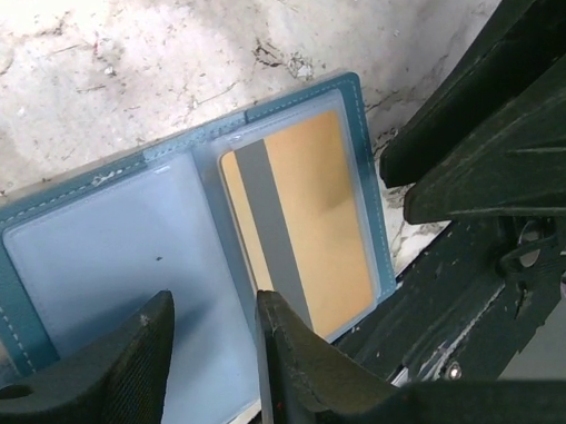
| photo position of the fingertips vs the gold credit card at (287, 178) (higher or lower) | lower |
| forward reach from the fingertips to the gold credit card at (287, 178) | 4.8 centimeters |
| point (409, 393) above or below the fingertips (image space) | below |
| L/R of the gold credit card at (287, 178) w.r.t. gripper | right |
